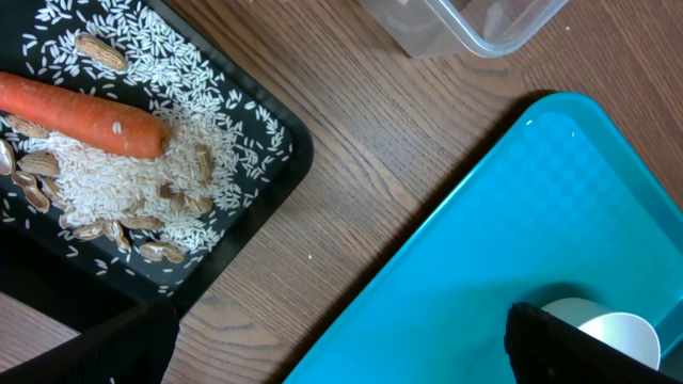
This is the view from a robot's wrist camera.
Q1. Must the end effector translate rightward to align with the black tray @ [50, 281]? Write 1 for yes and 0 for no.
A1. 0

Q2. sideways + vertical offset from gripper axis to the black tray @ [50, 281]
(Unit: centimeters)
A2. The sideways and vertical offset from the gripper's axis to the black tray @ [50, 281] is 18.8 centimeters to the left and 7.7 centimeters down.

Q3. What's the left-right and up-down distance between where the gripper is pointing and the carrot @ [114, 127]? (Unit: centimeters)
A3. 12.9 centimeters to the left and 2.0 centimeters up in the end effector's frame.

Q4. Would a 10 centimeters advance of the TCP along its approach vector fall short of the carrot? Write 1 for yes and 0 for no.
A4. 1

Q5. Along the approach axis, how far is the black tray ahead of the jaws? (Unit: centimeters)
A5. Looks like 10.3 centimeters.

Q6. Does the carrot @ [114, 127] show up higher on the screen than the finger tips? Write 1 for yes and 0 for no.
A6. 1.

